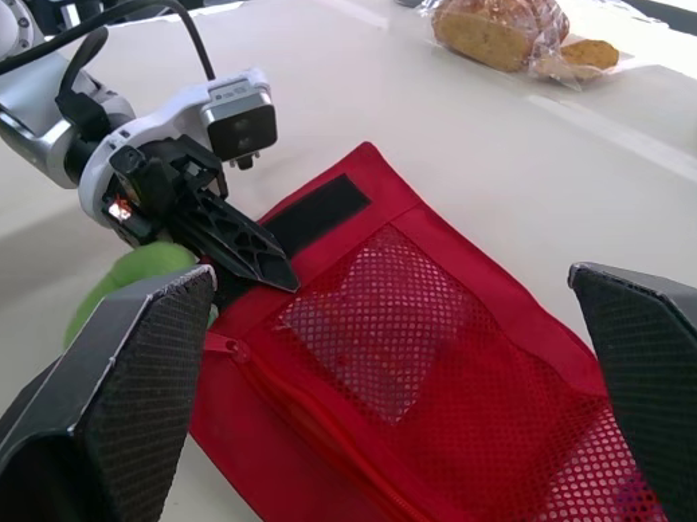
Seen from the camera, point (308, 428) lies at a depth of 235 mm.
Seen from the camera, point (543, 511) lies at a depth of 211 mm.
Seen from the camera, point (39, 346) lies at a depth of 277 mm.
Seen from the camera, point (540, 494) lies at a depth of 217 mm.
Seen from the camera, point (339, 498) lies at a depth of 218 mm.
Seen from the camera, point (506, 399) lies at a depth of 253 mm.
